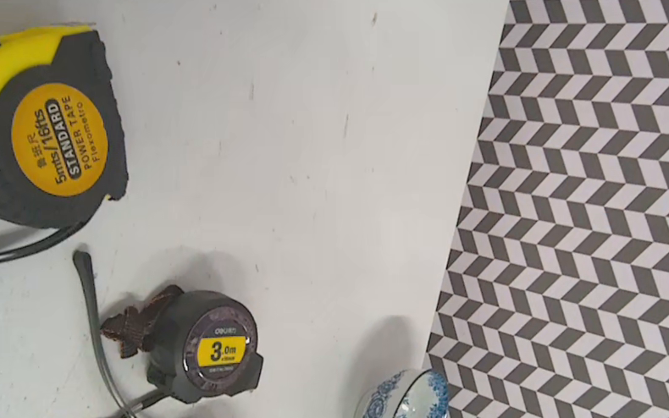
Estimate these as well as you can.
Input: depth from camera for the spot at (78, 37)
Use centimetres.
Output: approx. 24.8 centimetres
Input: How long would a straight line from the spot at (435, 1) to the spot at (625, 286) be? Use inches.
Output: approx. 13.5 inches
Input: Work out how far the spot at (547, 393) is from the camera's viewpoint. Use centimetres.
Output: approx. 65.2 centimetres
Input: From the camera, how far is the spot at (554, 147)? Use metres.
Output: approx. 0.677 metres
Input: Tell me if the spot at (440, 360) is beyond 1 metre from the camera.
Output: no
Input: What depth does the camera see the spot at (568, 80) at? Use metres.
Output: approx. 0.677 metres
